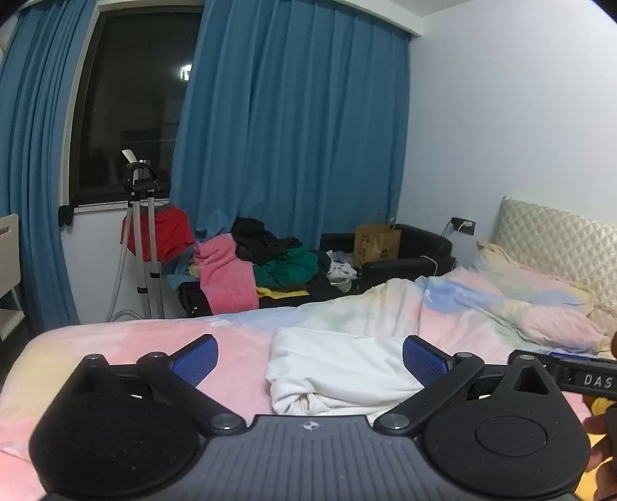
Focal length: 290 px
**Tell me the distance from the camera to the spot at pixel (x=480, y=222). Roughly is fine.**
5 feet

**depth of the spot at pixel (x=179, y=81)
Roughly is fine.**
5 feet

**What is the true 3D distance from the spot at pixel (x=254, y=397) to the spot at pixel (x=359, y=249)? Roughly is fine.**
5 feet

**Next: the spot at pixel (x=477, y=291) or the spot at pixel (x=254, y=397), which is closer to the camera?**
The spot at pixel (x=254, y=397)

